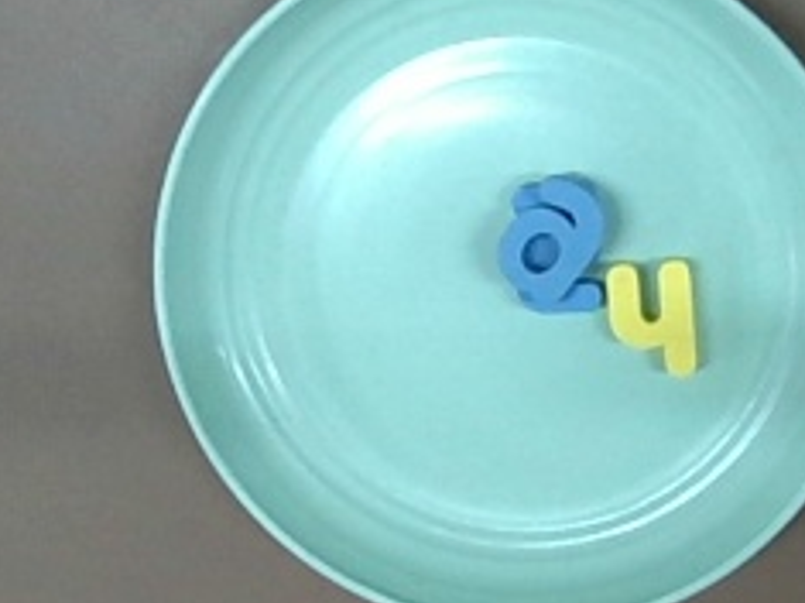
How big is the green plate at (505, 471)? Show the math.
Physical size: about 19.7 cm
Edge pixels: (261, 23), (772, 534)
Size in pixels = sqrt((772 - 261)^2 + (534 - 23)^2) = 723 px
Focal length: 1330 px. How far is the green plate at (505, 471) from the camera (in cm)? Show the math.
Depth = focal length * physical size / size in pixels = 1330 * 19.7 / 723 = 36.2 cm
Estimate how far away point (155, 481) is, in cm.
41.8
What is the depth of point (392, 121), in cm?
37.6
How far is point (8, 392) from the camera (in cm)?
41.9
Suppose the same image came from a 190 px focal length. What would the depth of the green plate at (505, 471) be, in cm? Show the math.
Depth = focal length * physical size / size in pixels = 190 * 19.7 / 723 = 5.2 cm
